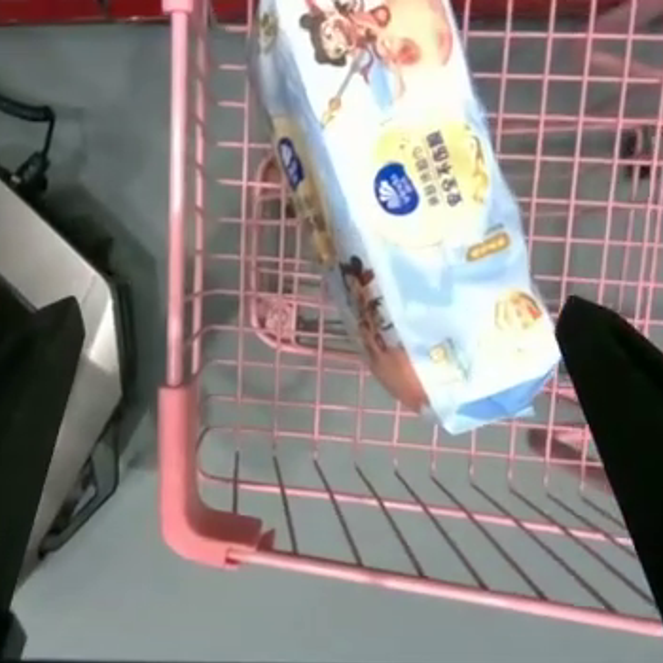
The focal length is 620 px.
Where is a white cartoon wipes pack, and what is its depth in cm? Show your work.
Pixel: (408, 207)
Endpoints: (314, 234), (500, 170)
Span in the image = √((500 − 314)² + (234 − 170)²) = 197 px
True span ≈ 9.6 cm
Depth = focal length × true span ÷ span in the image = 620 × 9.6 ÷ 197 = 30.2 cm
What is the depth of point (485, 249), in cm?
29.5
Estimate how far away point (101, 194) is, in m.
0.974
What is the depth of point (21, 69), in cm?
94.6
